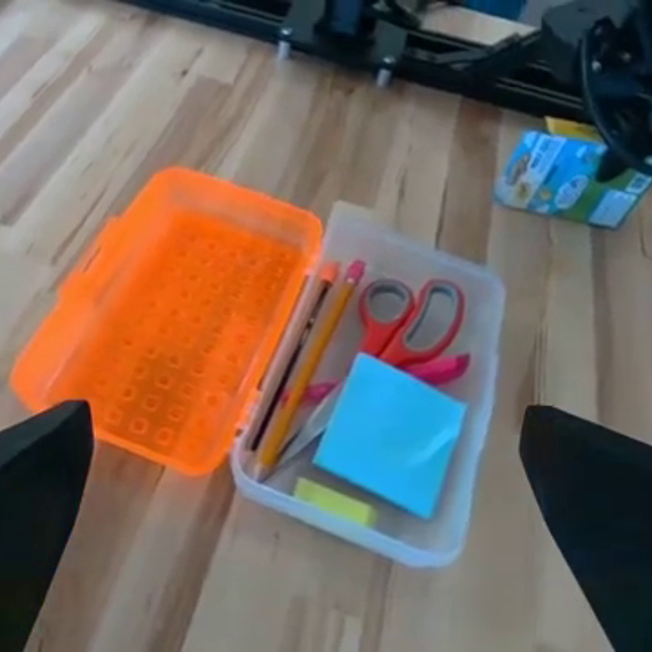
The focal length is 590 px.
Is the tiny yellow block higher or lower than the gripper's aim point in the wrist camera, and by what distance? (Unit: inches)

6.1 inches down

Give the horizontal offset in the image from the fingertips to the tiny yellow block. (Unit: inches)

1.1 inches to the right

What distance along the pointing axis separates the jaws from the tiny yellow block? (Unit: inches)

7.5 inches

